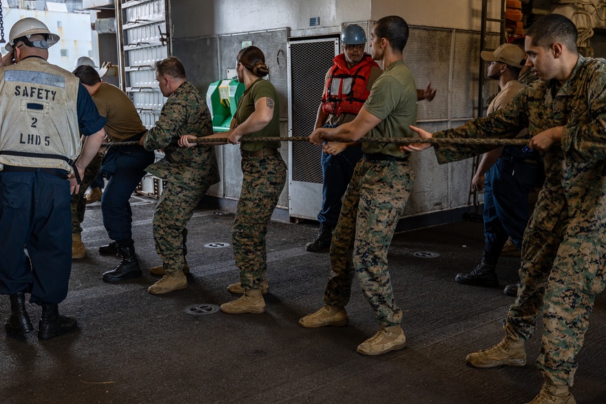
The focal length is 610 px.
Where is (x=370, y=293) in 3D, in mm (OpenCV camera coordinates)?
(385, 520, 3460)

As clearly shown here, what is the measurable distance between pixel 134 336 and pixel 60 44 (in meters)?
16.4

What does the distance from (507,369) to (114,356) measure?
223 cm

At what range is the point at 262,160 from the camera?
4.27 m

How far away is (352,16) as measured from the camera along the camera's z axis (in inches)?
247

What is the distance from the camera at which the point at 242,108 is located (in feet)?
14.0

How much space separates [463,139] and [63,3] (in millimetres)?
18092

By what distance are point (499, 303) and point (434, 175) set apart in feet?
9.17

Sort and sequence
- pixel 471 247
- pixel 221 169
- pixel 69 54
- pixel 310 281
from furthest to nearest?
pixel 69 54, pixel 221 169, pixel 471 247, pixel 310 281

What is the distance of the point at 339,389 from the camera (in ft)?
10.2

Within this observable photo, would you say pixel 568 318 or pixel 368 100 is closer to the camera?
pixel 568 318

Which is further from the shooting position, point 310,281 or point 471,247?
point 471,247

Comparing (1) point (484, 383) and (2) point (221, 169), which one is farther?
(2) point (221, 169)

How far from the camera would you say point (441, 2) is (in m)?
6.74

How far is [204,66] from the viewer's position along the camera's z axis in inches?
321

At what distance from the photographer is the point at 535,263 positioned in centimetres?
305

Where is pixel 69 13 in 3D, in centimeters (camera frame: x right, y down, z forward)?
(-666, -537, 1745)

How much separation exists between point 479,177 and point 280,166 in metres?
1.75

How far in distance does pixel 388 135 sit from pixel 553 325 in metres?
1.33

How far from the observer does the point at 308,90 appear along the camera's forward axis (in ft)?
22.2

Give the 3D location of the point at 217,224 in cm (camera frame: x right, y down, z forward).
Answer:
(-103, 27, 737)

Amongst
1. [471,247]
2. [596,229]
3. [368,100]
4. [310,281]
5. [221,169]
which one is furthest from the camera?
[221,169]

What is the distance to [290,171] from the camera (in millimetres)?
7145
